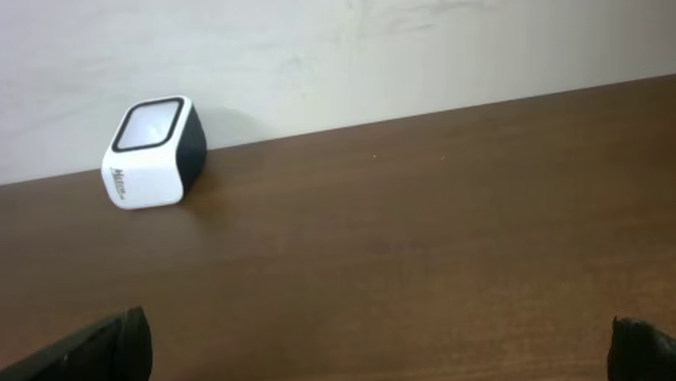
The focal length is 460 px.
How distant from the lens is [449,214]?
0.41 m

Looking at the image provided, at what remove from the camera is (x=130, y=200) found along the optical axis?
0.54 meters

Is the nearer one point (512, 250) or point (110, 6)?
point (512, 250)

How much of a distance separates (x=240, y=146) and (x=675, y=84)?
22.41 inches

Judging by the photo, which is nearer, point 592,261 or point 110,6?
point 592,261

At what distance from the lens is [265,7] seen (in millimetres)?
554

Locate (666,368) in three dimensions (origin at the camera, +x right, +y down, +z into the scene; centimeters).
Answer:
(5.3, 2.9, 7.2)

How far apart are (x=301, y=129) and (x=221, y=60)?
135 millimetres

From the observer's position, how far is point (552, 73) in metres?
0.58

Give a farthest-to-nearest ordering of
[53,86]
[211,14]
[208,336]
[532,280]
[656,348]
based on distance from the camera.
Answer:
[53,86], [211,14], [208,336], [532,280], [656,348]

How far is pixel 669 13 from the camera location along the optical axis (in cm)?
53.3

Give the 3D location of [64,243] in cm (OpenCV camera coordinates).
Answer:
(-29.0, 5.6, 51.3)

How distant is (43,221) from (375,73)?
439mm

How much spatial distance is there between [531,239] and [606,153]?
0.16 metres

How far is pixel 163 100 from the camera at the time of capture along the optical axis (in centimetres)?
58.3

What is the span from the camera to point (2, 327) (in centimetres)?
41.2

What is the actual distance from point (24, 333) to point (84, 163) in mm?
340

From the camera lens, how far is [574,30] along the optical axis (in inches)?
21.62

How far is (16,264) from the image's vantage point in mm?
496

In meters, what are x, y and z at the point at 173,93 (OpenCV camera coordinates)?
(-0.216, -0.128, 0.618)

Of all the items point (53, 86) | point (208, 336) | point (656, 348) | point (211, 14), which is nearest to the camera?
point (656, 348)

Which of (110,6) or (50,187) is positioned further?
(50,187)

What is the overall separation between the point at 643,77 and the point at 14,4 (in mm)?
794
